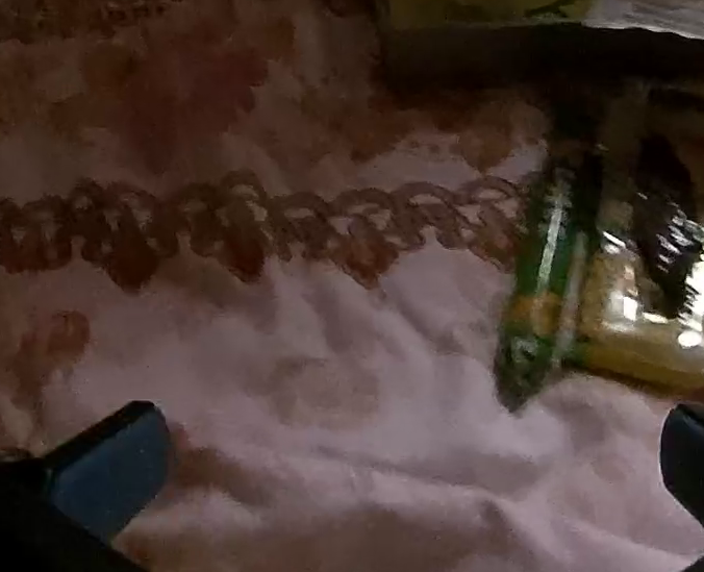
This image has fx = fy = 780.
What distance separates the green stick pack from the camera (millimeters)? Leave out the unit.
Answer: 259
